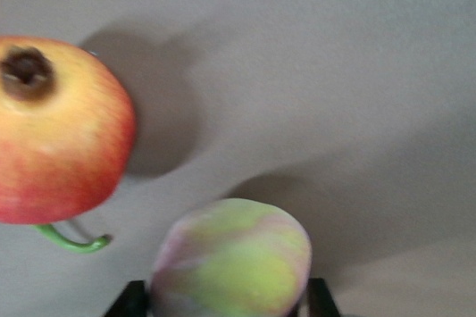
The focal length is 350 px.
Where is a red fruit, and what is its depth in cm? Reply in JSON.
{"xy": [45, 129], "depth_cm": 11.9}
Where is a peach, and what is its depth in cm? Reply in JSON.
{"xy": [232, 293], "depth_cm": 12.4}
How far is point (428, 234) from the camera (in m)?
0.170
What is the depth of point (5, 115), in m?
0.115
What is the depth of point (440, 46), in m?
0.147
